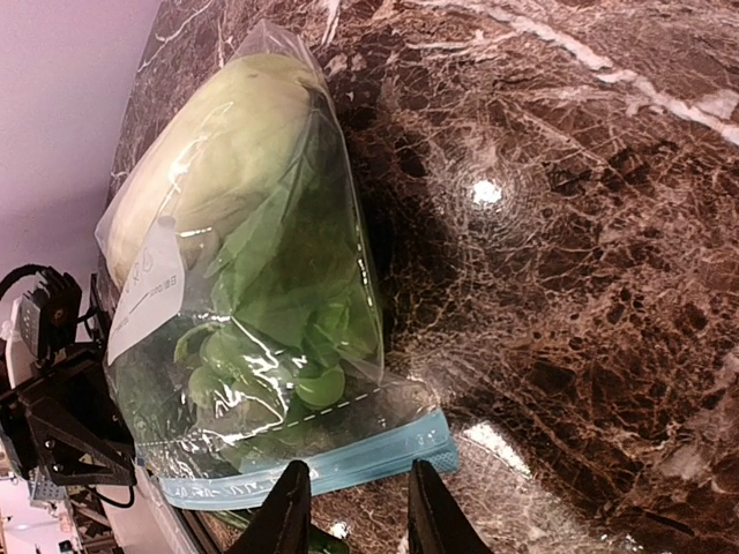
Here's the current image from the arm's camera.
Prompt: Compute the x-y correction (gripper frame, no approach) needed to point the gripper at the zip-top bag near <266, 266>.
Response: left: 27 mm / up: 42 mm

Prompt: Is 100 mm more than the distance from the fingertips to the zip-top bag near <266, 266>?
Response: yes

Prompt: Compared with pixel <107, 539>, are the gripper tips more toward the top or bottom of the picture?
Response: top

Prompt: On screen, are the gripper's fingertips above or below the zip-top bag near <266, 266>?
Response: below

